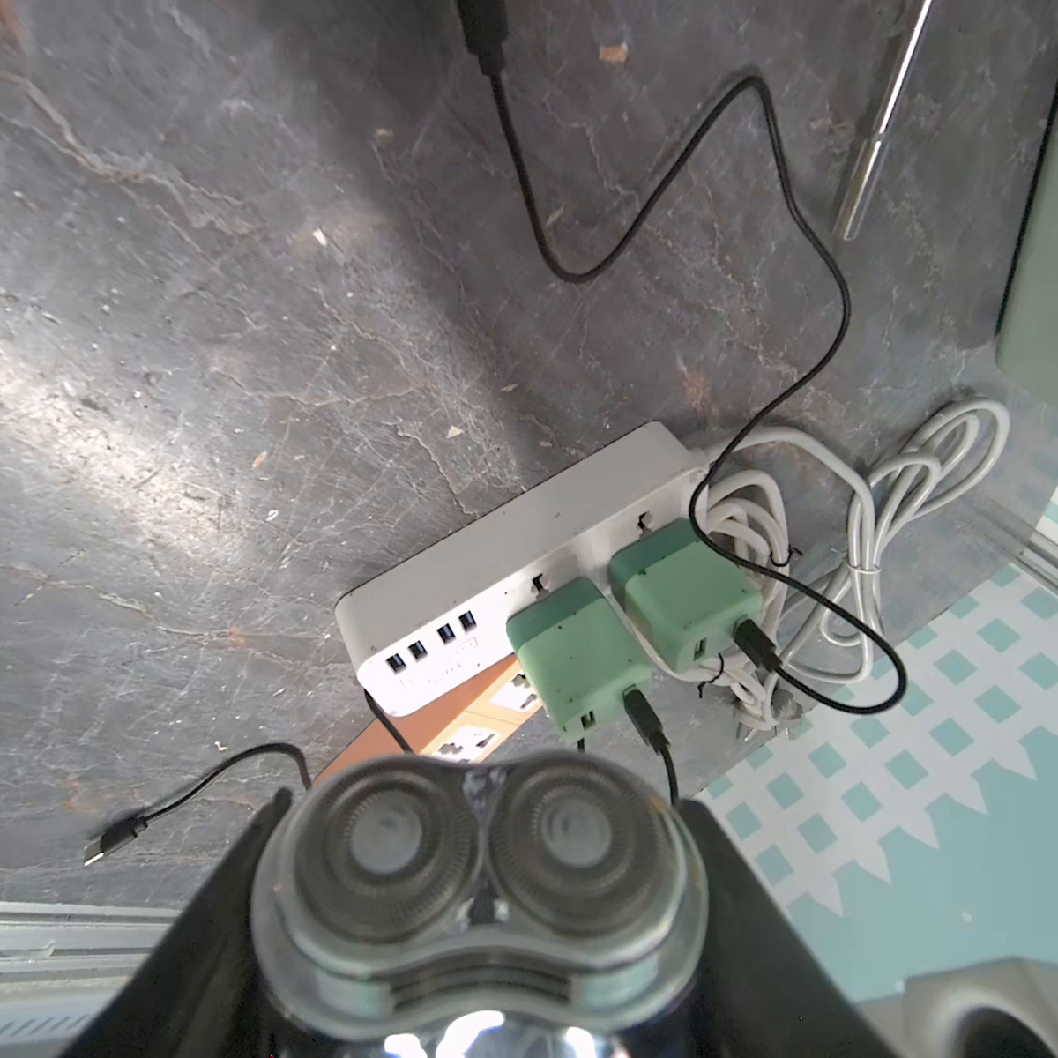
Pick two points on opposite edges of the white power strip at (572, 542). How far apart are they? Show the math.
Real size ≈ 15.3 cm
Edges: (355, 666), (705, 468)
Size in the image = √((705 - 355)² + (666 - 468)²) = 402 px
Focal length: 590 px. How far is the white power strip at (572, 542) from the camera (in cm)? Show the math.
Depth = focal length · real size / size in the image = 590 · 15.3 / 402 = 22.5 cm
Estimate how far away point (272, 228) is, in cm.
14.6
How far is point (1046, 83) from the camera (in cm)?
23.2
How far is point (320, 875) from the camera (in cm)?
6.9
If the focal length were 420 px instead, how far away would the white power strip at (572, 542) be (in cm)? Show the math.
Depth = focal length · real size / size in the image = 420 · 15.3 / 402 = 16.0 cm
